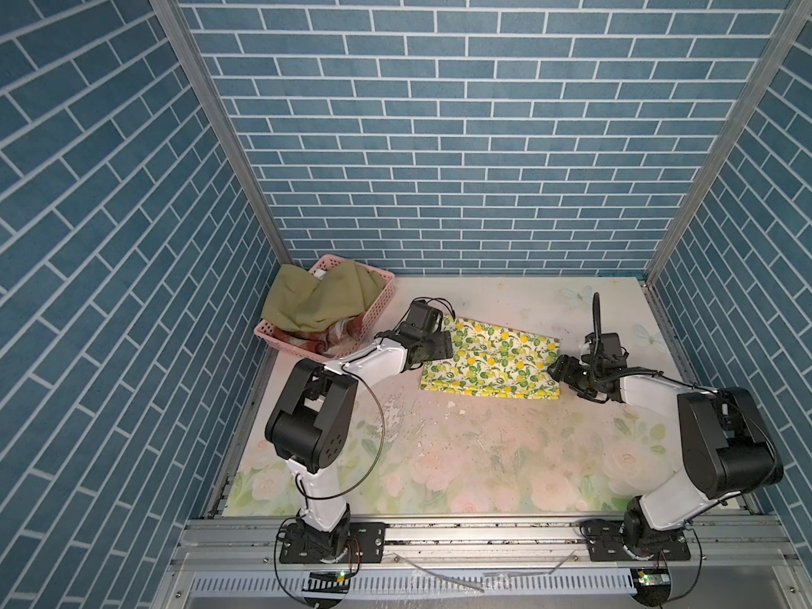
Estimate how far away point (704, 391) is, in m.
0.534
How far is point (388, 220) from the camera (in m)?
1.109
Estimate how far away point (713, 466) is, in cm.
46.2
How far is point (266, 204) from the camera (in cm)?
105.4
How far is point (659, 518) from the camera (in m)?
0.618
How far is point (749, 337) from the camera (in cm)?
85.3
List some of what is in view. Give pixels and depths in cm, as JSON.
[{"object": "aluminium base rail", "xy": [506, 565], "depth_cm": 73.0}, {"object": "pink perforated plastic basket", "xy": [262, 330], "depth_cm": 102.0}, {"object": "red patterned skirt", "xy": [345, 331], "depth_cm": 94.1}, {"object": "olive green skirt", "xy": [295, 299], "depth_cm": 108.8}]
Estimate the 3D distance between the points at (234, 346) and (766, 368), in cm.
123.8
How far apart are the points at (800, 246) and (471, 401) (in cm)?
76.3
